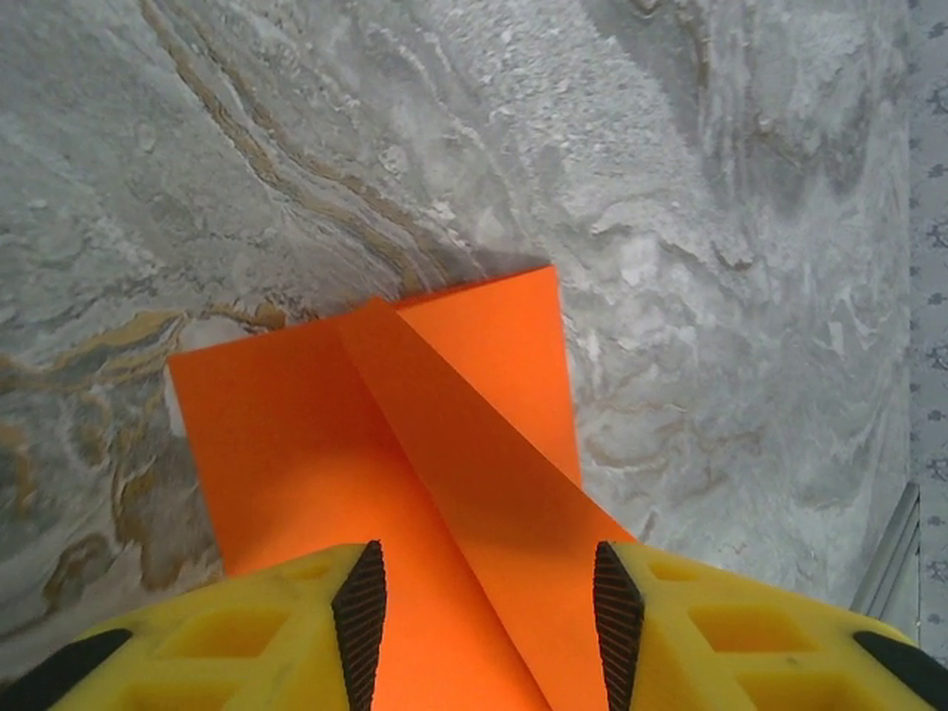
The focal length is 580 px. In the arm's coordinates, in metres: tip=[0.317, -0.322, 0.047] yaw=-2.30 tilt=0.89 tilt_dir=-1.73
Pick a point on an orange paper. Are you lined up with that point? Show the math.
Orange paper: pixel (409, 425)
Going straight down, the gripper lands at: (378, 533)
Gap right in the picture ≈ 0.002 m
Gap up in the picture ≈ 0.022 m
Picture right, in the arm's axes = (cos(yaw), sin(yaw)) = (cos(-2.30), sin(-2.30)) = (-0.666, -0.746)
Picture up, in the arm's axes = (-sin(yaw), cos(yaw)) = (0.746, -0.666)
Move = gap right · picture right + gap up · picture up = 0.002 · (-0.666, -0.746) + 0.022 · (0.746, -0.666) = (0.015, -0.016) m
Goal = tip + move = (0.317, -0.322) + (0.015, -0.016) = (0.332, -0.338) m
Distance to move = √(0.015² + (-0.016)²) = 0.022 m
Lined up (within 0.02 m)? 0.022 ≥ 0.02, so no
